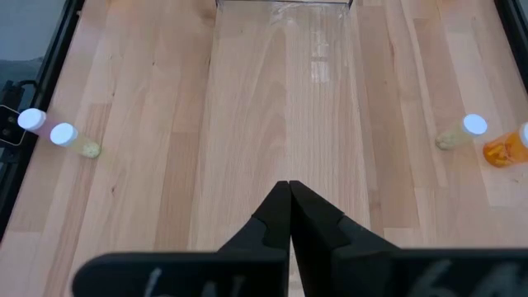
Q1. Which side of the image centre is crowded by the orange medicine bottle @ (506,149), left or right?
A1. Right.

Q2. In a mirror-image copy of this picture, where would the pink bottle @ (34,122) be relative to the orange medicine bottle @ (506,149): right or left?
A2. Right.

